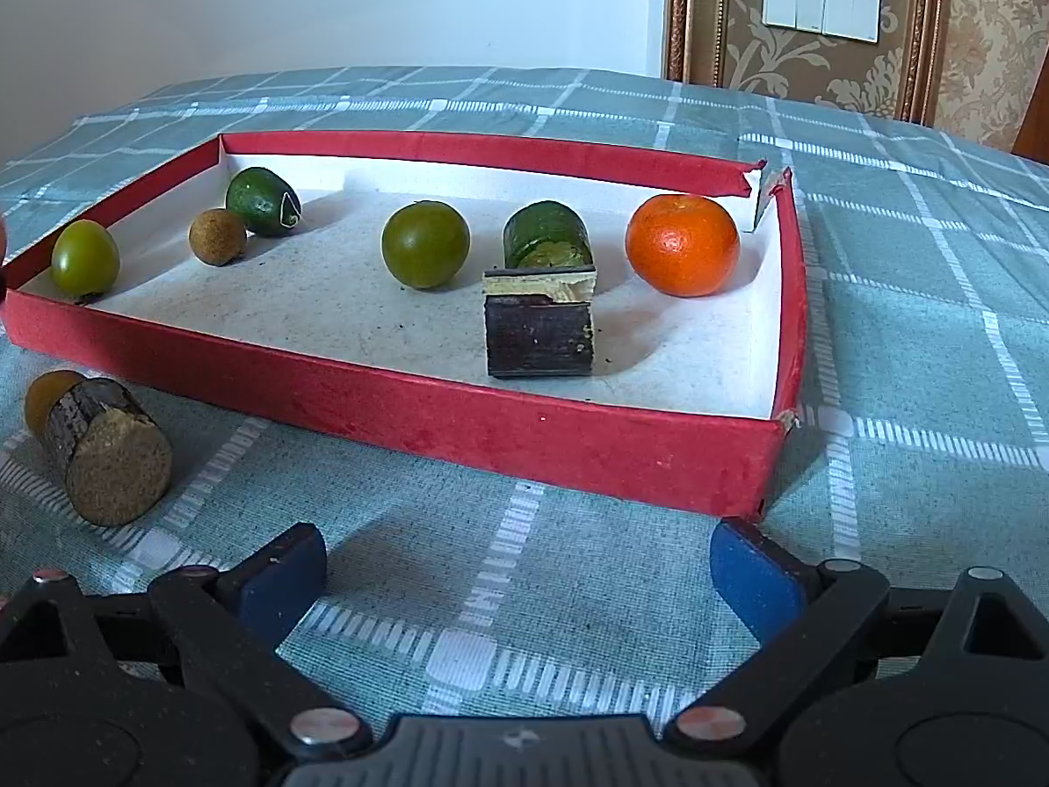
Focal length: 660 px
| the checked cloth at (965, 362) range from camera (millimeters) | 224 |
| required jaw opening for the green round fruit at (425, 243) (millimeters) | 34 |
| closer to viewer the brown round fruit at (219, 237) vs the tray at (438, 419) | tray |
